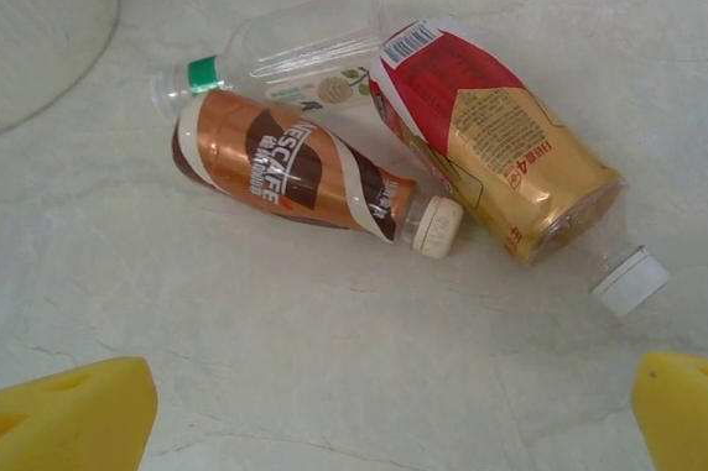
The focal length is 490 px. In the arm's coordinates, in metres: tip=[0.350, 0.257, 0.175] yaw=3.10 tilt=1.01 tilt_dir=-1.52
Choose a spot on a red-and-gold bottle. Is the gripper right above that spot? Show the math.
Red-and-gold bottle: at (501, 146)
Spot straight below the gripper: (439, 443)
Gap right in the image ≈ 0.039 m
Gap up in the image ≈ 0.118 m
Image right, in the arm's axes = (cos(yaw), sin(yaw)) = (cos(3.10), sin(3.10)) = (-0.999, 0.042)
Image up, in the arm's axes = (-sin(yaw), cos(yaw)) = (-0.042, -0.999)
Move = gap right · image right + gap up · image up = 0.039 · (-0.999, 0.042) + 0.118 · (-0.042, -0.999) = (-0.044, -0.116) m
Goal = tip + move = (0.350, 0.257) + (-0.044, -0.116) = (0.306, 0.141) m
Length of the move = √((-0.044)² + (-0.116)²) = 0.124 m
Lined up (within 0.02 m)? 0.124 ≥ 0.02, so no
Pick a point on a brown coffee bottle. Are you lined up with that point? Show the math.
Brown coffee bottle: at (292, 174)
Spot straight below the gripper: (439, 443)
Gap right in the image ≈ -0.065 m
Gap up in the image ≈ 0.121 m
Image right, in the arm's axes = (cos(yaw), sin(yaw)) = (cos(3.10), sin(3.10)) = (-0.999, 0.042)
Image up, in the arm's axes = (-sin(yaw), cos(yaw)) = (-0.042, -0.999)
Move = gap right · image right + gap up · image up = -0.065 · (-0.999, 0.042) + 0.121 · (-0.042, -0.999) = (0.060, -0.124) m
Goal = tip + move = (0.350, 0.257) + (0.060, -0.124) = (0.410, 0.133) m
Length of the move = √(0.060² + (-0.124)²) = 0.138 m
Lined up (within 0.02 m)? 0.138 ≥ 0.02, so no
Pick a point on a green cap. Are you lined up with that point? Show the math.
Green cap: at (204, 74)
Spot straight below the gripper: (439, 443)
Gap right in the image ≈ -0.133 m
Gap up in the image ≈ 0.206 m
Image right, in the arm's axes = (cos(yaw), sin(yaw)) = (cos(3.10), sin(3.10)) = (-0.999, 0.042)
Image up, in the arm's axes = (-sin(yaw), cos(yaw)) = (-0.042, -0.999)
Move = gap right · image right + gap up · image up = -0.133 · (-0.999, 0.042) + 0.206 · (-0.042, -0.999) = (0.124, -0.211) m
Goal = tip + move = (0.350, 0.257) + (0.124, -0.211) = (0.474, 0.046) m
Length of the move = √(0.124² + (-0.211)²) = 0.245 m
Lined up (within 0.02 m)? 0.245 ≥ 0.02, so no
